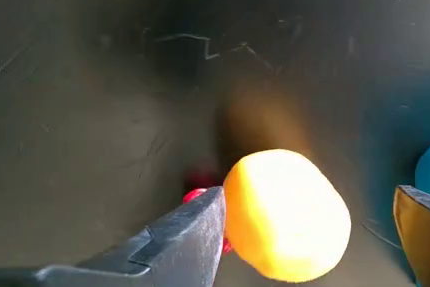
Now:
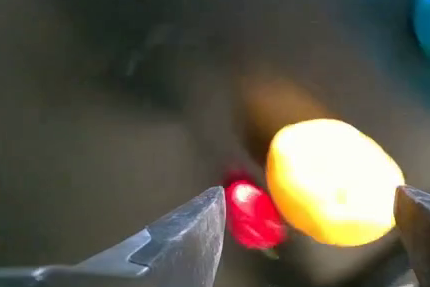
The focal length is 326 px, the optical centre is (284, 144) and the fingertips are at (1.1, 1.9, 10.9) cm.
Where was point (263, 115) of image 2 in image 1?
[244, 129]
